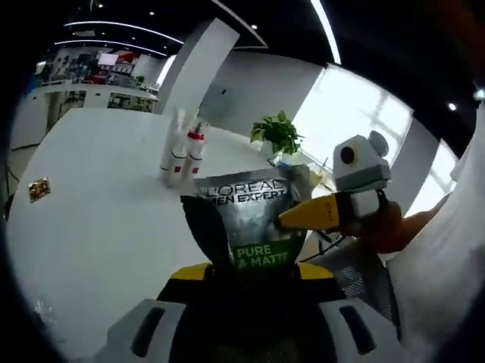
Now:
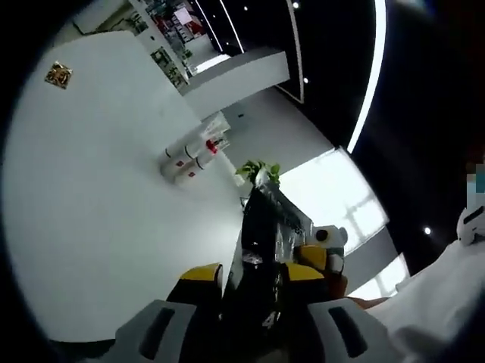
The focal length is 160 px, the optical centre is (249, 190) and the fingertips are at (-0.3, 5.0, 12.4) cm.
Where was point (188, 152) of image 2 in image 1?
[175, 155]
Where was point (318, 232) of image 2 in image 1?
[343, 152]
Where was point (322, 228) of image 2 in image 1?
[345, 145]
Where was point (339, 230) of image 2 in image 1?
[368, 138]
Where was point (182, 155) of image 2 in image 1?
[174, 160]
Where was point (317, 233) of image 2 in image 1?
[341, 153]
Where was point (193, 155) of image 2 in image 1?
[182, 154]
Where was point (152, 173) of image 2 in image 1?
[161, 191]
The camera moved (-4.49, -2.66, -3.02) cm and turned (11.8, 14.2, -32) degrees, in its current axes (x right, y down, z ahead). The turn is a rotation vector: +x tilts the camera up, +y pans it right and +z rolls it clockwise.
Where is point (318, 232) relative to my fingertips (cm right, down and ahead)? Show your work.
Match in image 1: (343, 152)
Lens distortion: too large to triangulate
Estimated depth ≈ 26.0 cm
Right of the camera ≈ 12.2 cm
Down from the camera ≈ 7.4 cm
Offset = (right, down, depth) - fingertips = (12.2, 7.4, 26.0) - (-0.3, 5.0, 12.4) = (12.5, 2.4, 13.6) cm
Is that point where the fingertips would close? no
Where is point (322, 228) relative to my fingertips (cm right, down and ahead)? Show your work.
Match in image 1: (345, 145)
Lens distortion: too large to triangulate
Estimated depth ≈ 26.2 cm
Right of the camera ≈ 13.1 cm
Down from the camera ≈ 6.8 cm
Offset = (right, down, depth) - fingertips = (13.1, 6.8, 26.2) - (-0.3, 5.0, 12.4) = (13.4, 1.8, 13.8) cm
Is that point where the fingertips would close? no
